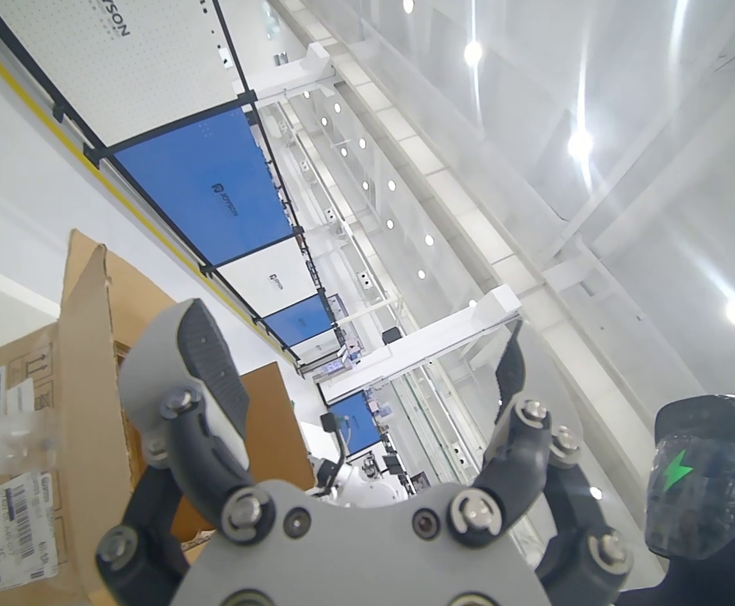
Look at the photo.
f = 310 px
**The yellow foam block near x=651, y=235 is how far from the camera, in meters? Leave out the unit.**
no yellow foam block in this image

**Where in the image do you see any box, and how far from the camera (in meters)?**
x=81, y=366, 0.23 m

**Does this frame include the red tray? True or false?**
false

